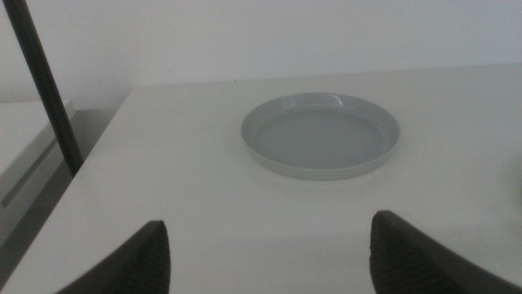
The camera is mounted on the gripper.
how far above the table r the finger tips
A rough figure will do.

The tips are 6 inches up.

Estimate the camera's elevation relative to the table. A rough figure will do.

The camera is at 9 inches.

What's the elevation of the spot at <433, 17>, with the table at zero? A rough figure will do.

It's 3 inches up.

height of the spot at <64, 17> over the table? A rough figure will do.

It's 5 inches up.

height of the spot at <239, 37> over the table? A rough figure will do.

It's 3 inches up.

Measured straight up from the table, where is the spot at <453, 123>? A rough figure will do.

It's 0 inches up.

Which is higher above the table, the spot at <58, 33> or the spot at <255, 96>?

It's the spot at <58, 33>.

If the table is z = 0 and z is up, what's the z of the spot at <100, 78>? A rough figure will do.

It's 1 inch up.

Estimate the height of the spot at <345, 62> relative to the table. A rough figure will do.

Its height is 1 inch.

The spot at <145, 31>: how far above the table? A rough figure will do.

It's 4 inches up.

